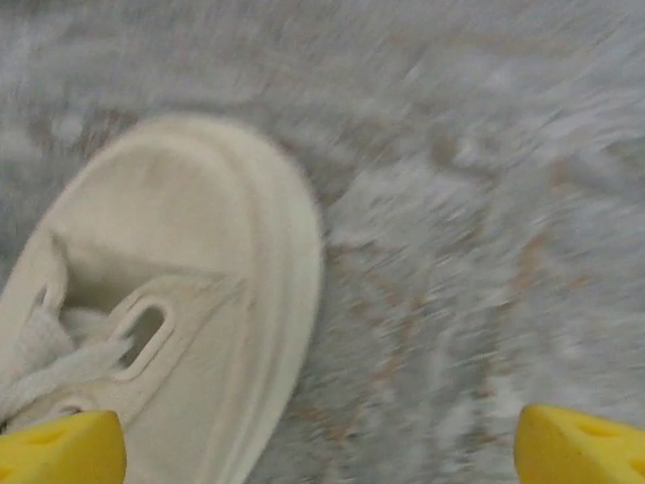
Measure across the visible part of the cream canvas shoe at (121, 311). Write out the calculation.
Physical size ~ 9.3 cm
Endpoints: (20, 258), (287, 399)
Apparent size = sqrt((287 - 20)**2 + (399 - 258)**2) = 302 px
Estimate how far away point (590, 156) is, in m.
0.166
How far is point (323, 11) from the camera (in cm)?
20.5
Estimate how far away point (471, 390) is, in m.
0.159
